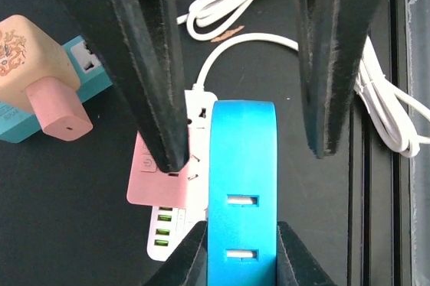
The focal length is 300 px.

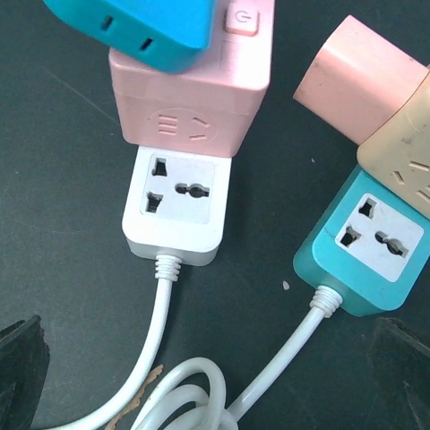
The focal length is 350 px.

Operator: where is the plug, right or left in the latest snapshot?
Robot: right
